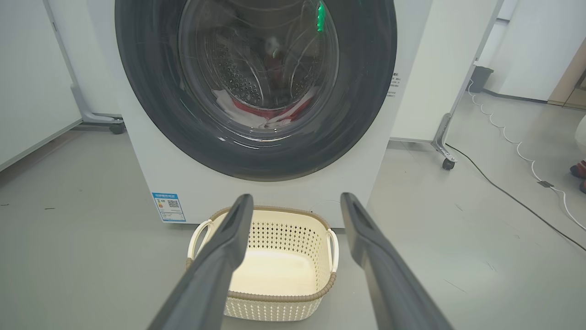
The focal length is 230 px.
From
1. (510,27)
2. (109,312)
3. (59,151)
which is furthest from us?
(510,27)

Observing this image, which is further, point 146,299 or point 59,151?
point 59,151

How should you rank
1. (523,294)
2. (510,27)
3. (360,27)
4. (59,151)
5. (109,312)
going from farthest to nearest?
1. (510,27)
2. (59,151)
3. (523,294)
4. (109,312)
5. (360,27)

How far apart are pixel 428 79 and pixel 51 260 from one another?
1336mm

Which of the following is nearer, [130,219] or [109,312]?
[109,312]

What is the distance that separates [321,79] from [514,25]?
2.92m

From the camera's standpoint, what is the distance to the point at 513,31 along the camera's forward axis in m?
2.06

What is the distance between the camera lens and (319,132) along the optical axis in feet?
1.41

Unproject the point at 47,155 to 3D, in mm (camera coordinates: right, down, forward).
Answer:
(-972, -30, 848)

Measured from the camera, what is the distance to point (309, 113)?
45.2 cm

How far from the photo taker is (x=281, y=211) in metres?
0.51

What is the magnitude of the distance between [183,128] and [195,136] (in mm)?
25

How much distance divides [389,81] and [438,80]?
2.484ft

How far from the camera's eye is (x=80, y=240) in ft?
1.79

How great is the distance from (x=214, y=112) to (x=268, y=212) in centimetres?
24.1

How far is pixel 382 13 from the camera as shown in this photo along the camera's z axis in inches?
12.44

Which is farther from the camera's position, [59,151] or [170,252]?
[59,151]

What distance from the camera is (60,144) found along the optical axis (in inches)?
36.21

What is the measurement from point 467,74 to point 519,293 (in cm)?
80.4

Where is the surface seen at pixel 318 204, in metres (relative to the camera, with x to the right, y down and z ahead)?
(0.067, 0.105, 0.558)

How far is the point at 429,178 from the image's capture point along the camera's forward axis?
0.93m

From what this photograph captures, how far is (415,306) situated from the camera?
55mm

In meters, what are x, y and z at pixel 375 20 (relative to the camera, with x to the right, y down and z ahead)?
(0.124, -0.211, 0.328)
